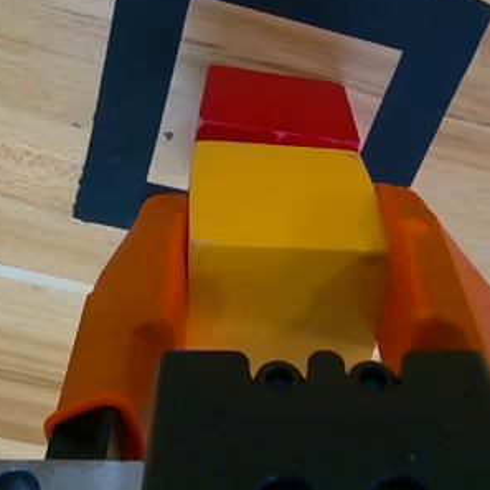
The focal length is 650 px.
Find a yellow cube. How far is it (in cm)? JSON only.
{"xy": [284, 243], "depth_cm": 12.2}
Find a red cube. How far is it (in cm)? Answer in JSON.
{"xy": [277, 109], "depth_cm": 16.3}
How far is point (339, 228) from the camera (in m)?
0.126
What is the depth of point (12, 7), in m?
0.180
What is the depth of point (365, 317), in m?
0.130
